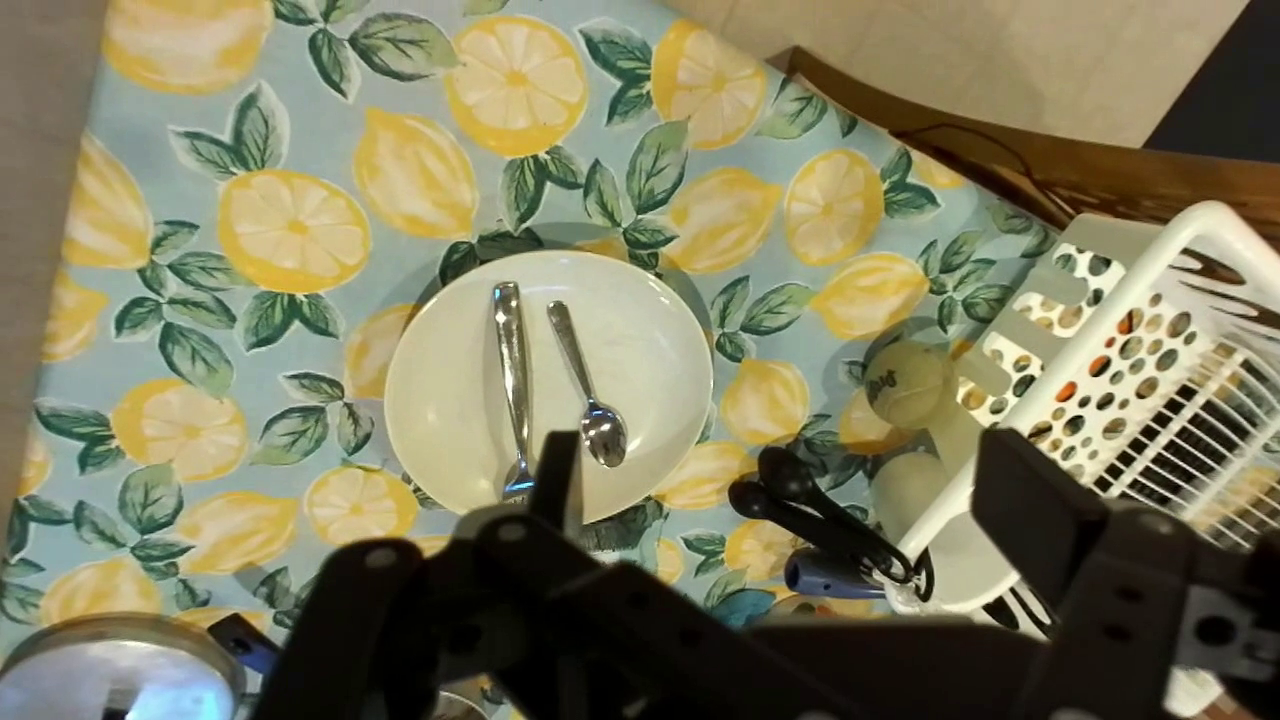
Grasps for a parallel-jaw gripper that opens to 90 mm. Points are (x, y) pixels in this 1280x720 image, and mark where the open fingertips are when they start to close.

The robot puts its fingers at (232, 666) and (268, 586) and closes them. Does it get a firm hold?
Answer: No

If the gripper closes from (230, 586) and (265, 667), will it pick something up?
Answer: Yes

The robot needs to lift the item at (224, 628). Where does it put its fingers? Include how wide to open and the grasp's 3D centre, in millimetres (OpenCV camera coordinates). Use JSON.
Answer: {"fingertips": [[218, 596], [271, 658]], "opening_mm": 76, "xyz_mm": [-296, 195, 545]}

